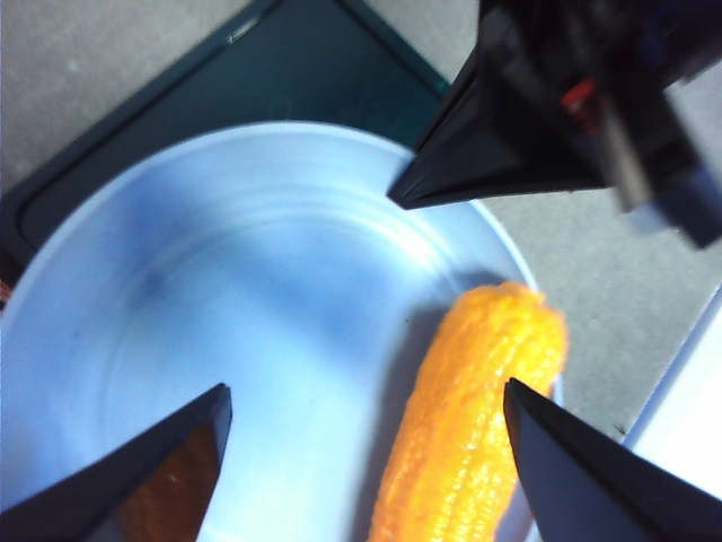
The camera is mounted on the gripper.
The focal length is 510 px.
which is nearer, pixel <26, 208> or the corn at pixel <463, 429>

The corn at pixel <463, 429>.

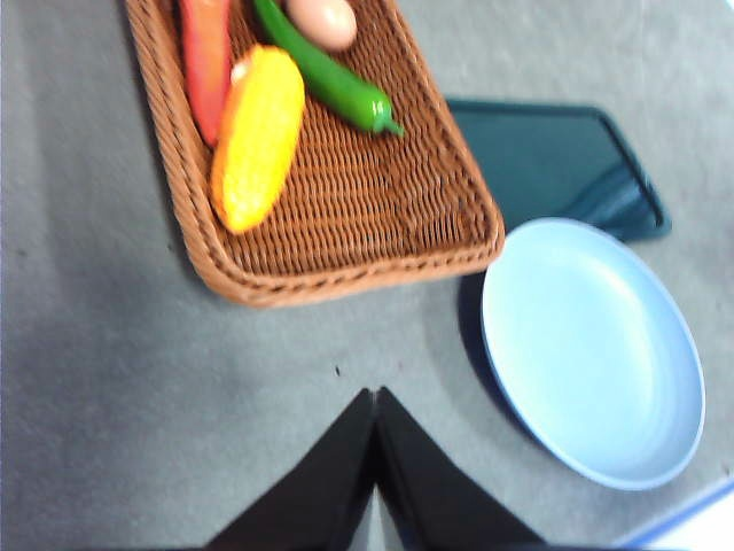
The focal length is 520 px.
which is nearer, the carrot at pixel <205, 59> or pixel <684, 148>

The carrot at pixel <205, 59>.

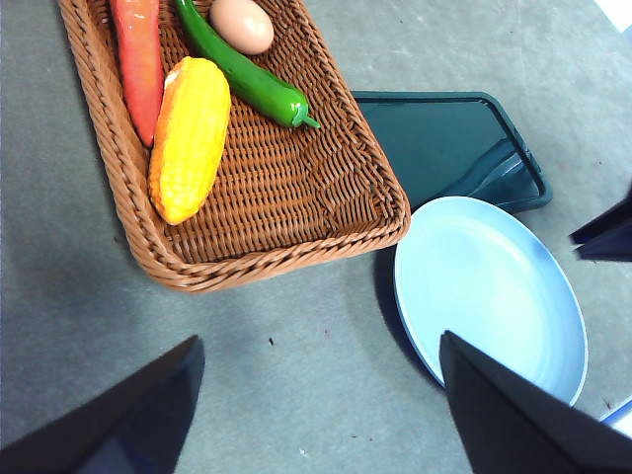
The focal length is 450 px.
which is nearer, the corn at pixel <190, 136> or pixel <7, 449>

Pixel <7, 449>.

